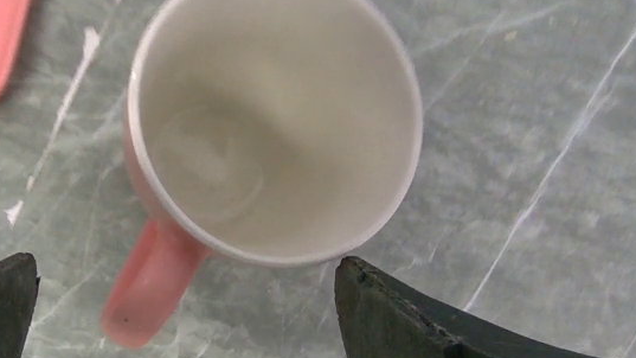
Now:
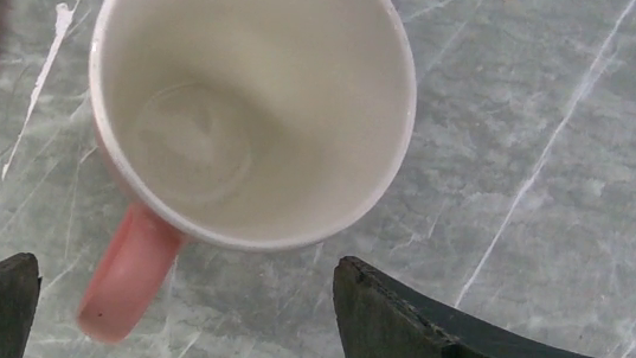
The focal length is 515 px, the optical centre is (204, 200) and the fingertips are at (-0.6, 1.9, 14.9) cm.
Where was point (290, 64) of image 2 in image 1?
[307, 94]
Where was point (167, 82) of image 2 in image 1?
[186, 106]
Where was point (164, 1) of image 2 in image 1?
[196, 34]
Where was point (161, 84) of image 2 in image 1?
[181, 107]
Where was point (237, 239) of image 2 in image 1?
[253, 254]
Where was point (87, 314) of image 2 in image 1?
[113, 321]
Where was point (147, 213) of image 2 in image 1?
[171, 225]
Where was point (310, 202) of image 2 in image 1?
[324, 223]
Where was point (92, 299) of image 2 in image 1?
[119, 306]
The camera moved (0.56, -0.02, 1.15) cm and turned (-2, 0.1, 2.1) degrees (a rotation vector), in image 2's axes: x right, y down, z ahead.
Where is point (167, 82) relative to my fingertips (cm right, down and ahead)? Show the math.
Same point in image 1: (186, 106)
Lens distortion: small
With the camera's turn undone = (186, 106) rotated by (2, -0.1, -2.1) degrees = (181, 88)
Parallax in x = 181 - 167 = 14 px
Pixels from centre = 181 - 204 = -23 px
Depth = (focal length * move right - pixels from centre * move ahead) / parallax = (515 * 0.56 - (-23) * 1.15) / 14 = (288.4 - (-26.45)) / 14 = 314.85 / 14 = 22.5 cm
Right of the camera = (x - centre x) * depth / focal length = (167 - 204) * 22.5 / 515 = -1.6 cm
Down from the camera = (y - centre y) * depth / focal length = (82 - 200) * 22.5 / 515 = -5.2 cm
From the fingertips = (right, down, depth) - fingertips = (-1.6, -5.2, 22.5) - (-0.6, 1.9, 14.9) = (-1.0, -7.1, 7.6) cm
If I closed now, would that point be between the fingertips? no
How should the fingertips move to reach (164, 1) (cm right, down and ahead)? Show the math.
Same point in image 1: (196, 34)
Lens distortion: small, but the parallax is too slight for a reliable depth
Estimated depth ≈ 14.3 cm
Right of the camera = (x - centre x) * depth / focal length = (164 - 204) * 14.3 / 515 = -1.1 cm
Down from the camera = (y - centre y) * depth / focal length = (1 - 200) * 14.3 / 515 = -5.5 cm
From the fingertips = (right, down, depth) - fingertips = (-1.1, -5.5, 14.3) - (-0.6, 1.9, 14.9) = (-0.5, -7.4, -0.6) cm
If I closed now, would that point be between the fingertips? no
